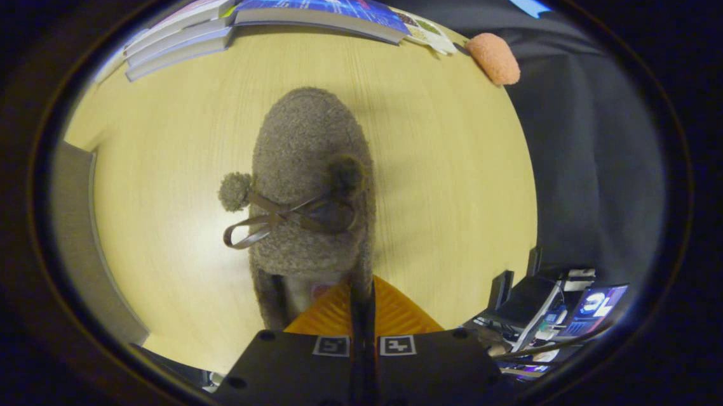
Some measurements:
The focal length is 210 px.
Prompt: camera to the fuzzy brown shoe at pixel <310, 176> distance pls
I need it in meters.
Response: 0.094

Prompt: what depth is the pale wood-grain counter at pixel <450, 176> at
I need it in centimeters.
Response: 24.9

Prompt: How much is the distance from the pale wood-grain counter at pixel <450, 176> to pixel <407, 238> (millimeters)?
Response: 110

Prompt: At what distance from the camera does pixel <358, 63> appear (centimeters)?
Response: 21.2

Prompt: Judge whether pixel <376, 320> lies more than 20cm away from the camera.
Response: no

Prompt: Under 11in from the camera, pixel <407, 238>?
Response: yes

